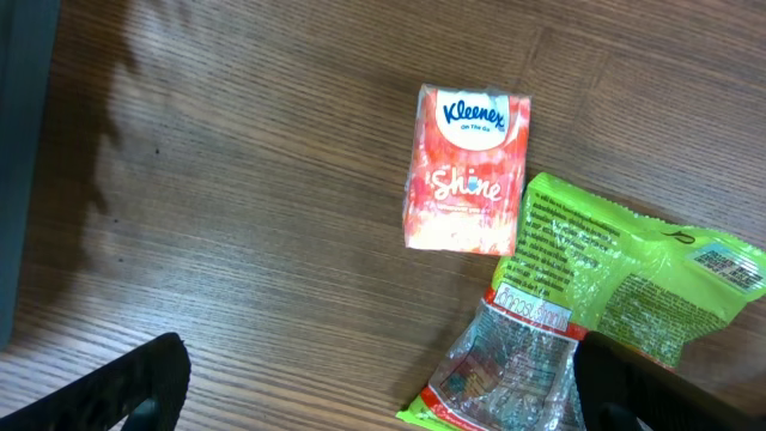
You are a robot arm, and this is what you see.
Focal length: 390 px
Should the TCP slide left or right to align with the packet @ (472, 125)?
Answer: The answer is right.
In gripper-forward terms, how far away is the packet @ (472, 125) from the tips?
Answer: I'd say 10.0 centimeters.
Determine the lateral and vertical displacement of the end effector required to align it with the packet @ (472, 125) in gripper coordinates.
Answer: It's 3.9 centimeters right and 3.3 centimeters up in the gripper's frame.
